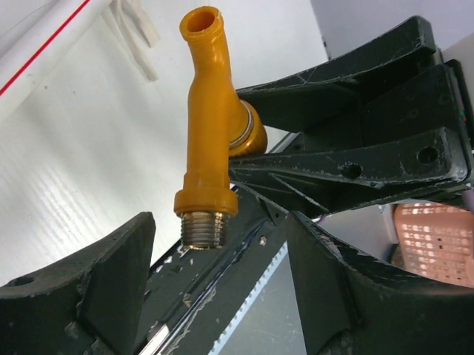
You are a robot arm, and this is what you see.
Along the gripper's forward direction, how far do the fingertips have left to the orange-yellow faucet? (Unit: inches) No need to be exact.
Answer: 1 inch
